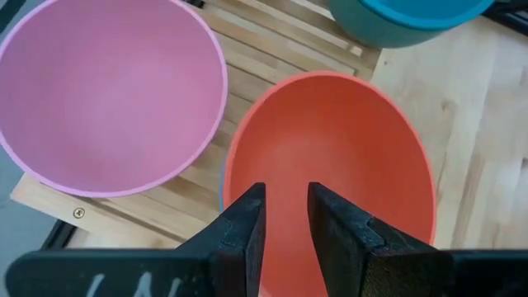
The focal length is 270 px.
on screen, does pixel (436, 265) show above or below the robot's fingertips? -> below
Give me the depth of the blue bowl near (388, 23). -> roughly 8.3 inches
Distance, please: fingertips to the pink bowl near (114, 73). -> roughly 7.8 inches
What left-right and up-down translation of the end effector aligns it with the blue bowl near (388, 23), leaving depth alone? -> 3.4 inches right, 3.1 inches up
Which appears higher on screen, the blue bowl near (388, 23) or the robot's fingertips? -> the blue bowl near (388, 23)
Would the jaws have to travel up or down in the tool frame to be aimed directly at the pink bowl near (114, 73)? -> up
